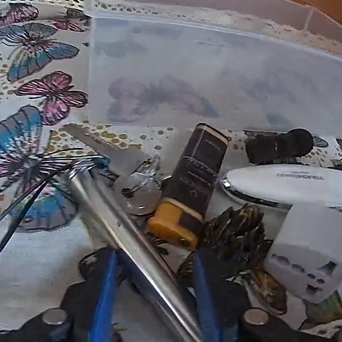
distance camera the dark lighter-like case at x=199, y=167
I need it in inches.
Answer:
Roughly 6.2 inches
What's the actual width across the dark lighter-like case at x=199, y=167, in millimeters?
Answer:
Roughly 22 millimeters
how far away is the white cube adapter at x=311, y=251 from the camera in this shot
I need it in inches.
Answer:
Roughly 4.5 inches
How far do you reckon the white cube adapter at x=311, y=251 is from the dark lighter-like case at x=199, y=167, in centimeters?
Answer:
Roughly 7.1 centimeters
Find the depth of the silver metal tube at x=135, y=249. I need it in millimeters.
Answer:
Roughly 123 millimeters
